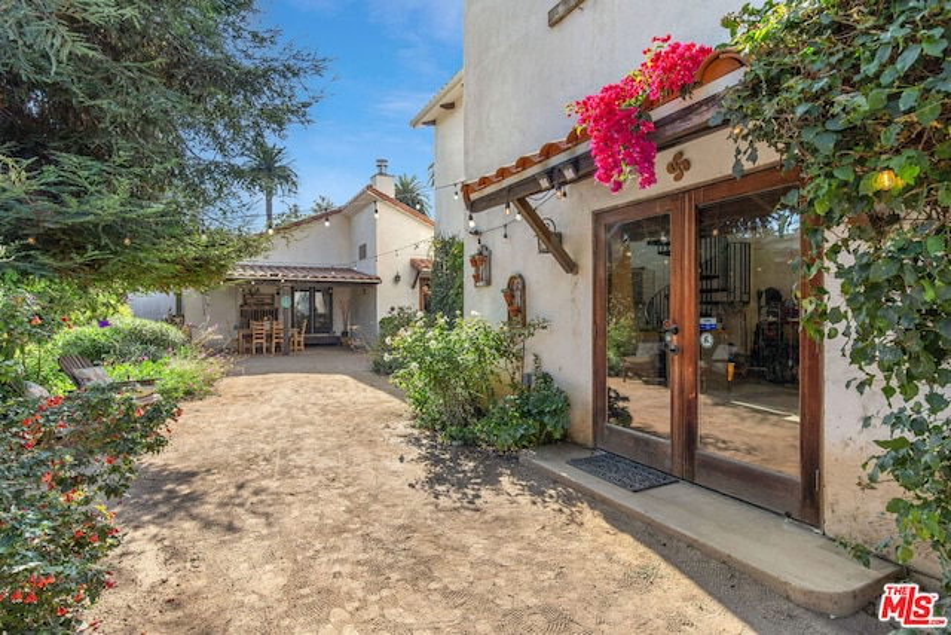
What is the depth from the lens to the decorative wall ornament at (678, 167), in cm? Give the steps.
Opposite edges: (689, 157), (672, 179)
True size parallel to the image plane ≈ 21.1 cm
Size in the image = √((689 - 672)² + (179 - 157)²) = 28 px
Focal length ≈ 480 px
Depth = focal length · true size / size in the image = 480 · 21.1 / 28 = 361.7 cm
